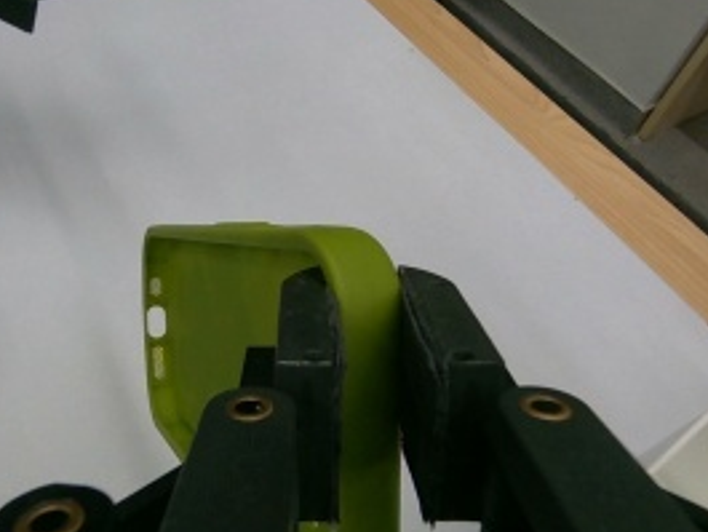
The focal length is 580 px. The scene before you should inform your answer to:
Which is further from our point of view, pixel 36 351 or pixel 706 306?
pixel 706 306

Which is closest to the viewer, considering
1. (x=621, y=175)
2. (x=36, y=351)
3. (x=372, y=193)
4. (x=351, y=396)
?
(x=351, y=396)

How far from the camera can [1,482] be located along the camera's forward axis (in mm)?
274

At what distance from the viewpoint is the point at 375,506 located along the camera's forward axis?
9.2cm

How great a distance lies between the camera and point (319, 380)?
0.072 metres

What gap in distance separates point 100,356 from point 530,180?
0.340 m

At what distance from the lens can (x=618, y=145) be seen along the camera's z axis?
157.5cm

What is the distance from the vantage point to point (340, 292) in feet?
0.284

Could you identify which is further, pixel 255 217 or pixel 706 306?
pixel 706 306

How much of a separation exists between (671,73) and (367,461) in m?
1.626

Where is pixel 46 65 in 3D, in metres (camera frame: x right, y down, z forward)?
(-0.252, -0.165, 0.462)

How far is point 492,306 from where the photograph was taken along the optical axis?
1.278 feet

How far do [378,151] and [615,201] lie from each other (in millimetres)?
204

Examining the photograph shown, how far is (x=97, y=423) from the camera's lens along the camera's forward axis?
0.300 metres

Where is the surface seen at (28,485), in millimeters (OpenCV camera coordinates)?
(-163, 110, 275)

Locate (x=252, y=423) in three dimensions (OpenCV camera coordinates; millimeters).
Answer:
(-11, 18, 64)

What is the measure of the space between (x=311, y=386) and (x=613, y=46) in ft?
5.550

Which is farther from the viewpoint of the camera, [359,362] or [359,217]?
[359,217]

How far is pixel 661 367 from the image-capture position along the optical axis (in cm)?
38.1

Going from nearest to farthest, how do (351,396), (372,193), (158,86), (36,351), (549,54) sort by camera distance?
1. (351,396)
2. (36,351)
3. (372,193)
4. (158,86)
5. (549,54)

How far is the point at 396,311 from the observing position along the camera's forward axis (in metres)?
0.091

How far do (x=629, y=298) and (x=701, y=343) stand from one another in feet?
0.170

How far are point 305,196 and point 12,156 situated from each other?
21.2cm
